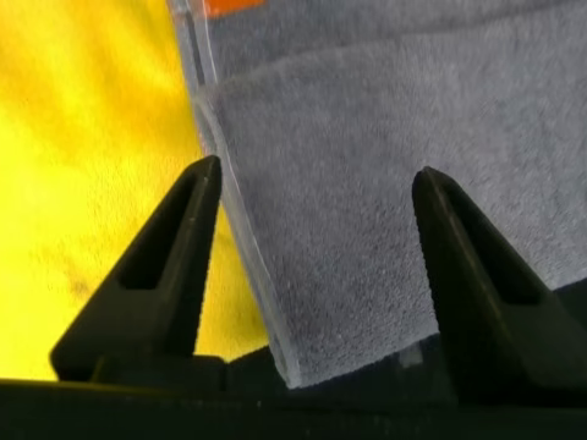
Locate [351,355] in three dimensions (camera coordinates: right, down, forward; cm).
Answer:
(2.8, 6.4, 19.0)

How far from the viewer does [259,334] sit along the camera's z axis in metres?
0.193

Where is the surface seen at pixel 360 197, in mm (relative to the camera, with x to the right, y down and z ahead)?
(31, -11, 186)

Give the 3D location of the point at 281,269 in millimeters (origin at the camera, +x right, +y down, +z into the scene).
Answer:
(-5, 22, 178)

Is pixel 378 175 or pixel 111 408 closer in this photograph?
pixel 111 408

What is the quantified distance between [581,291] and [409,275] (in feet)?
0.384

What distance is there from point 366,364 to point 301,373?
37mm

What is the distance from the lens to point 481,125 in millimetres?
199

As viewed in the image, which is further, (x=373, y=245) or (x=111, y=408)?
(x=373, y=245)

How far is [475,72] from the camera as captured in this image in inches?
7.79

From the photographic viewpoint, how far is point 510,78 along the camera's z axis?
20.2 centimetres

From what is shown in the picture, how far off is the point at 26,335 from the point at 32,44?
125 mm

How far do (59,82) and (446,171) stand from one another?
0.589 ft

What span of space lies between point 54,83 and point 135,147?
0.134 feet

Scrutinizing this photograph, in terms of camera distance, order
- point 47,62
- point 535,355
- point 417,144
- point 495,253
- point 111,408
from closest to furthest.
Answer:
point 111,408 → point 535,355 → point 495,253 → point 47,62 → point 417,144

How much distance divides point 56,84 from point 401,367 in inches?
8.47

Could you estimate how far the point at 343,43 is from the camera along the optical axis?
179 mm

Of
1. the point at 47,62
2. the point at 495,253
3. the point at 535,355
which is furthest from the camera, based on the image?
the point at 47,62

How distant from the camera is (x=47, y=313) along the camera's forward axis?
17.0 centimetres

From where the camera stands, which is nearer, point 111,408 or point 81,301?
point 111,408

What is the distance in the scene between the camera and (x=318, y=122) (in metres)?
0.177

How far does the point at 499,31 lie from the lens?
198 millimetres

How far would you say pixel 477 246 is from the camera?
103mm
